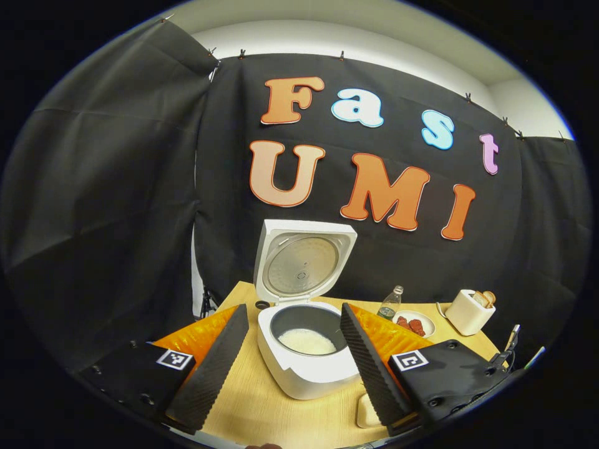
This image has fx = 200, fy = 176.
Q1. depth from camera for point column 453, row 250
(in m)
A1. 0.77 m

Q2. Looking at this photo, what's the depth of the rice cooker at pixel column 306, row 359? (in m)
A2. 0.30 m

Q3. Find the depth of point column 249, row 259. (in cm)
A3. 94 cm

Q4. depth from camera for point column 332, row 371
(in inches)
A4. 10 in

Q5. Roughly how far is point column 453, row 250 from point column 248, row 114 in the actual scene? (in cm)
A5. 123 cm

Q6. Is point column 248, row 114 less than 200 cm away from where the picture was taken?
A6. Yes

